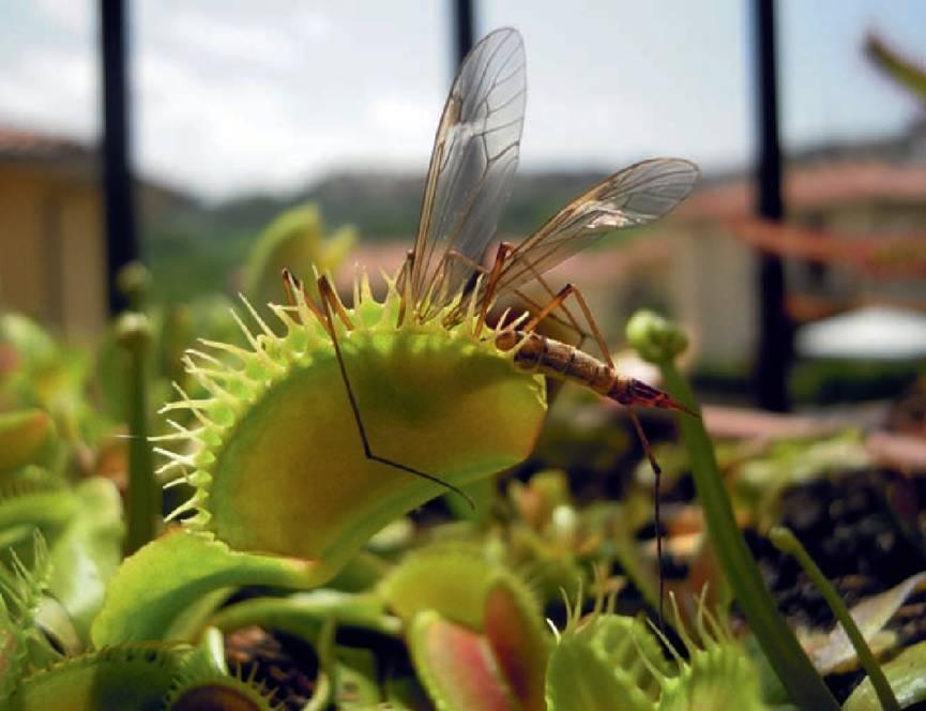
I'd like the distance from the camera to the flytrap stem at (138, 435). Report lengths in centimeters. About 15.7 centimeters.
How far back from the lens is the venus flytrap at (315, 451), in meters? Depth: 0.123 meters.
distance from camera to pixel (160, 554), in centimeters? Depth: 12.5 centimeters.
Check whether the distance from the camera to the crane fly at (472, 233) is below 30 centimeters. yes
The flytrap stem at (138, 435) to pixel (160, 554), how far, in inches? Estimated: 1.3 inches.
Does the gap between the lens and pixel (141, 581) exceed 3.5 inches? yes
